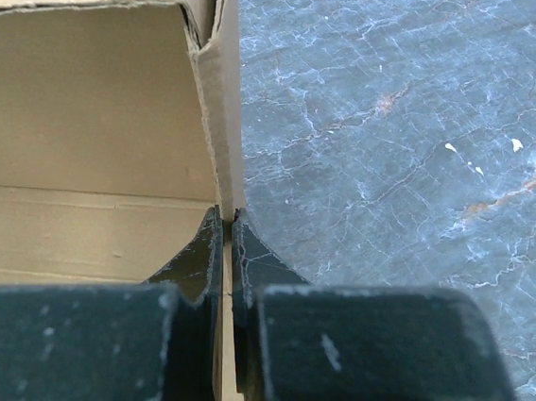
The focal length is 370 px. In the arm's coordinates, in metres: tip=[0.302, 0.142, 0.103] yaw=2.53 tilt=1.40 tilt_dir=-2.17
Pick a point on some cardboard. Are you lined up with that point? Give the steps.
Cardboard: pixel (85, 63)
Spot straight below the gripper: (228, 217)
Offset right in the picture ≈ -0.058 m
Offset up in the picture ≈ 0.056 m
Picture right, in the arm's axes = (cos(yaw), sin(yaw)) = (cos(2.53), sin(2.53)) = (-0.819, 0.574)
Picture up, in the arm's axes = (-sin(yaw), cos(yaw)) = (-0.574, -0.819)
Move = offset right × picture right + offset up × picture up = -0.058 × (-0.819, 0.574) + 0.056 × (-0.574, -0.819) = (0.015, -0.079) m
Target = tip + move = (0.302, 0.142) + (0.015, -0.079) = (0.317, 0.063) m
Distance to move = √(0.015² + (-0.079)²) = 0.080 m
Lined up (within 0.02 m)? 0.080 ≥ 0.02, so no
